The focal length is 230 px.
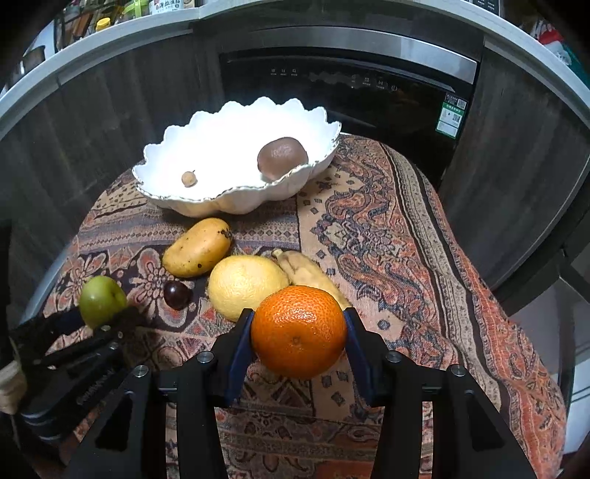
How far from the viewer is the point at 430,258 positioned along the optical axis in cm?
21.6

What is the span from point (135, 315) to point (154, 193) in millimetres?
149

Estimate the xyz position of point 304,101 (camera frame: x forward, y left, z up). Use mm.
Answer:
(437, -15, 347)

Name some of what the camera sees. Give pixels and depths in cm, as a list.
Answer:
- yellow citrus (247, 285): 15.7 cm
- white scalloped bowl (221, 204): 20.2 cm
- brown round fruit (282, 155): 25.5 cm
- banana (306, 272): 18.6 cm
- mango (197, 246): 19.6 cm
- patterned cloth (387, 240): 23.0 cm

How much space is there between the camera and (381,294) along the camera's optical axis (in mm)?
192

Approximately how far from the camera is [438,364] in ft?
0.48

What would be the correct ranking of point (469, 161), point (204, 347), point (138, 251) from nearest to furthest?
point (204, 347)
point (138, 251)
point (469, 161)

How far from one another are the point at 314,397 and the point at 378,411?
0.05 m

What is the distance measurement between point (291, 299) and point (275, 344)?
0.85 inches

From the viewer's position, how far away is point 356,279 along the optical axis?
202 millimetres

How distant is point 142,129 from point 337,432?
634 mm

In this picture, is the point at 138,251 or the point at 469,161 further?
the point at 469,161

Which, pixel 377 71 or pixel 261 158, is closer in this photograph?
pixel 261 158

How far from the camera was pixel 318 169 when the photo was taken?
24.2cm

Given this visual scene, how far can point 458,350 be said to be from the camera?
0.479ft

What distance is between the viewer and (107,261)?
0.22 m

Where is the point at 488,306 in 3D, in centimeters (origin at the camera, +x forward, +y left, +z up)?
(17.4, -20.3, -5.6)

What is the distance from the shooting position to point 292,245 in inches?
9.18
